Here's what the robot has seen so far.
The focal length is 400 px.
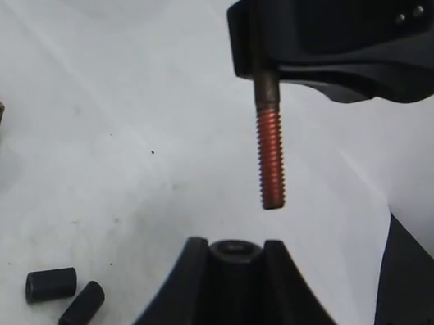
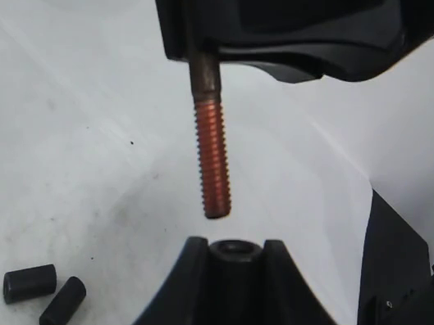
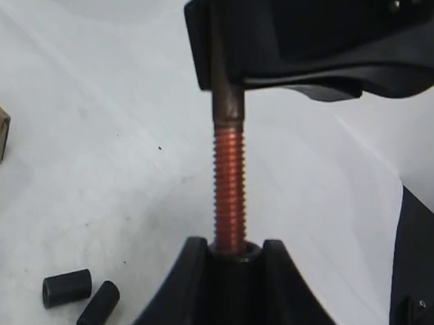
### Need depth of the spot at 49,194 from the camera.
30.0 cm

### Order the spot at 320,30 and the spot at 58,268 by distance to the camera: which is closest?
the spot at 320,30

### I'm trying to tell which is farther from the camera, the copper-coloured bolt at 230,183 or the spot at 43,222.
the spot at 43,222

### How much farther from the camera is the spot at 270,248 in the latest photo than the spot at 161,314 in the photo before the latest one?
2.6 cm

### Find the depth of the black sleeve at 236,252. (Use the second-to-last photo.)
10.8 cm

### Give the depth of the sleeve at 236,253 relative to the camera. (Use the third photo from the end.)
10.7 cm

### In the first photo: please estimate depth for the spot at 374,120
54.0 cm

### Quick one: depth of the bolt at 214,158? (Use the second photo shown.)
10.4 cm

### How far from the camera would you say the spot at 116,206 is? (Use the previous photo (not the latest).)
33.3 cm

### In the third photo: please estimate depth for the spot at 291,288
9.2 cm

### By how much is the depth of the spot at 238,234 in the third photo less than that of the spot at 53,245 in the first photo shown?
18.1 cm

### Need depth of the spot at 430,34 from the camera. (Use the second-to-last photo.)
12.0 cm

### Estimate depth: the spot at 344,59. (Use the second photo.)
12.0 cm

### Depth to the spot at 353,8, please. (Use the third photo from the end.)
12.4 cm

